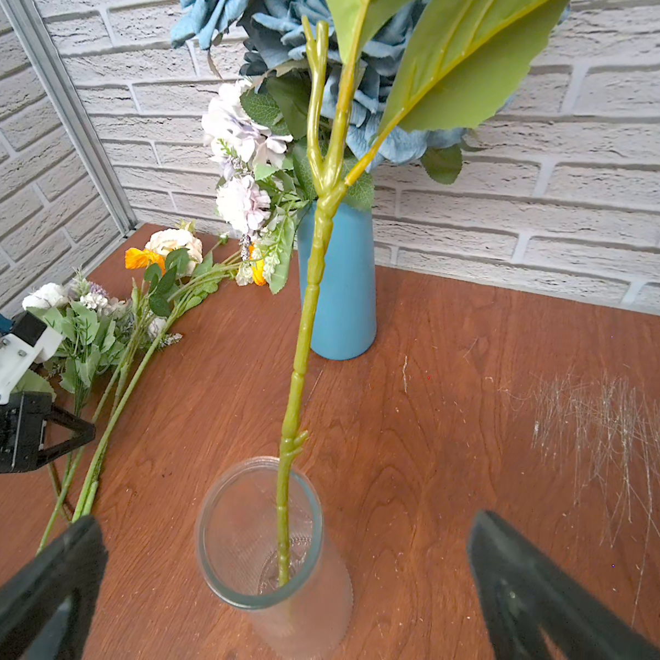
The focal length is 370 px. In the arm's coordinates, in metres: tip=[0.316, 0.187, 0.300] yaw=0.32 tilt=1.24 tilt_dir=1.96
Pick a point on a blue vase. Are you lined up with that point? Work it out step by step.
Blue vase: pixel (345, 319)
Where the gripper would land if lowered vertically: (343, 647)
Error right in the image ~ 0.037 m
Error up in the image ~ 0.275 m
Image right, in the arm's axes = (cos(yaw), sin(yaw)) = (cos(0.32), sin(0.32)) = (0.949, 0.315)
Image up, in the arm's axes = (-sin(yaw), cos(yaw)) = (-0.315, 0.949)
Move = error right * image right + error up * image up = 0.037 * (0.949, 0.315) + 0.275 * (-0.315, 0.949) = (-0.052, 0.273) m
Target = tip + move = (0.316, 0.187) + (-0.052, 0.273) = (0.264, 0.460) m
Length of the move = sqrt((-0.052)**2 + 0.273**2) = 0.278 m
Lined up (within 0.02 m)? 0.278 >= 0.02, so no
